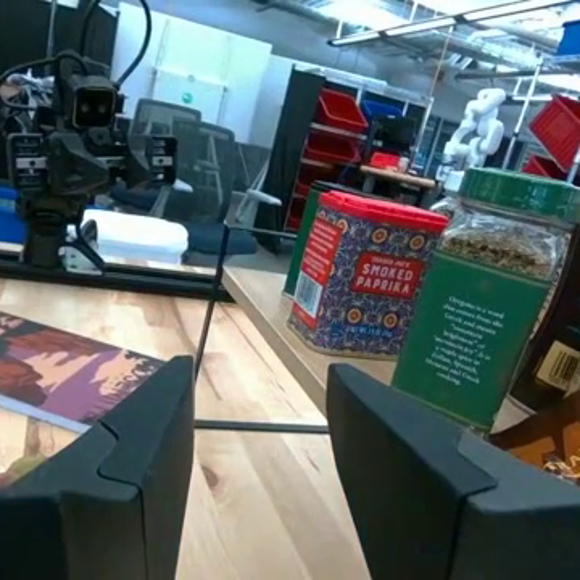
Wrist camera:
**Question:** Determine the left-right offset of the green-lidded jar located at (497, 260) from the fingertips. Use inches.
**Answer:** right 3.7 in

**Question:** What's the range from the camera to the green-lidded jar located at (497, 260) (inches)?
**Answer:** 7.6 in

